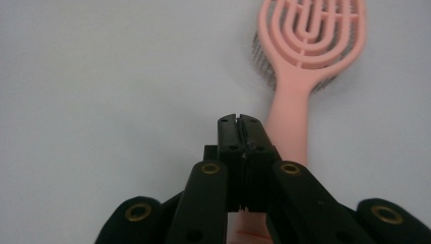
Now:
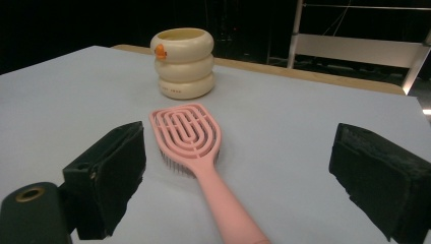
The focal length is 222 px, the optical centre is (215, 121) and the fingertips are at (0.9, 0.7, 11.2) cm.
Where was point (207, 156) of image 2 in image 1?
[313, 73]
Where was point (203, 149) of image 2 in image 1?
[314, 61]
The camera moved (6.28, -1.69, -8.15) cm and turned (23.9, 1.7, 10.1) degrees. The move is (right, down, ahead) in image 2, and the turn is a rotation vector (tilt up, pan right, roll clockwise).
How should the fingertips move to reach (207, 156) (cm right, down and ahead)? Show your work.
Match in image 1: (313, 73)
Lens distortion: small
With the camera's turn undone = (313, 73) rotated by (-23.9, -1.7, -10.1) degrees = (302, 151)
Shift in x = 302 - 207 = 95 px
Pixels from centre = 302 - 215 = 87 px
Depth = (focal length * move right - pixels from centre * move ahead) / shift = (222 * 6.28 - 87 * (-8.15)) / 95 = (1394.16 - (-709.05)) / 95 = 2103.21 / 95 = 22.1 cm
Right of the camera = (x - centre x) * depth / focal length = (207 - 215) * 22.1 / 222 = -0.8 cm
Down from the camera = (y - centre y) * depth / focal length = (156 - 121) * 22.1 / 222 = 3.5 cm
Offset = (right, down, depth) - fingertips = (-0.8, 3.5, 22.1) - (0.9, 0.7, 11.2) = (-1.7, 2.8, 10.9) cm
Between the fingers? no
